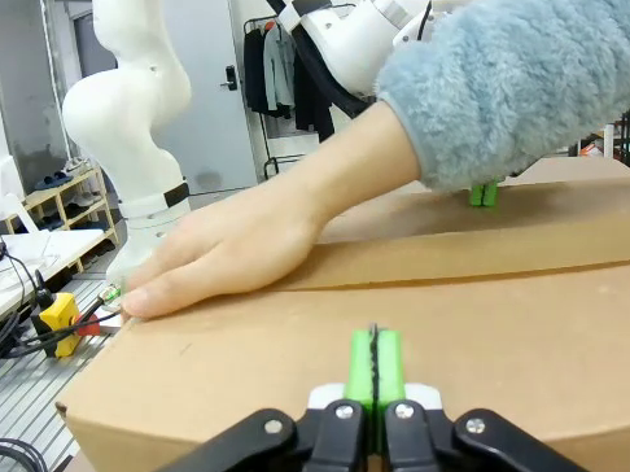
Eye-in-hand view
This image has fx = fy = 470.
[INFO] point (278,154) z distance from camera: 431 cm
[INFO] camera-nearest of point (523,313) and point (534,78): Point (523,313)
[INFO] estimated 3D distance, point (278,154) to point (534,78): 417 cm
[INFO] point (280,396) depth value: 15 cm
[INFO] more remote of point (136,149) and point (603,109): Point (136,149)
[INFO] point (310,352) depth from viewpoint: 17 cm
